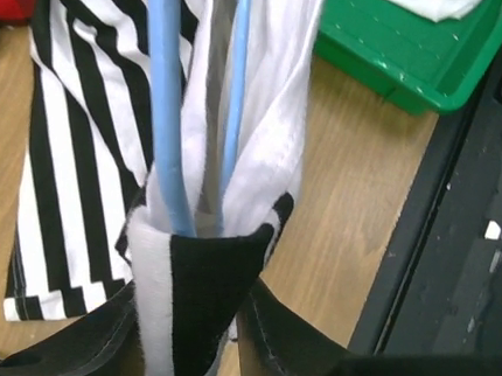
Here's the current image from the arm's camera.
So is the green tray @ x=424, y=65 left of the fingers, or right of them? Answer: right
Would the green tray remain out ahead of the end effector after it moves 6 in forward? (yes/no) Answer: yes
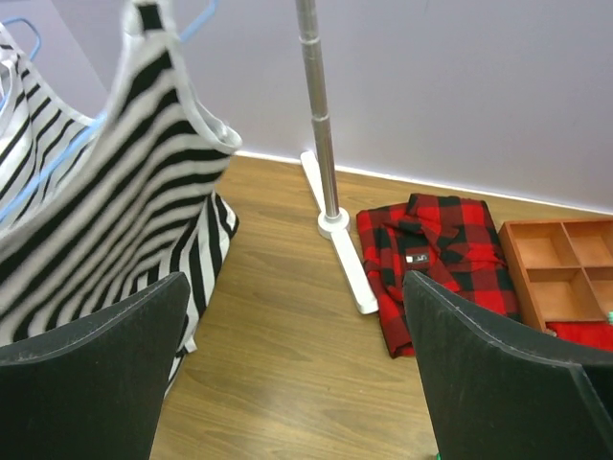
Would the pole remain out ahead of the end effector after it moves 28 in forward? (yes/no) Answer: no
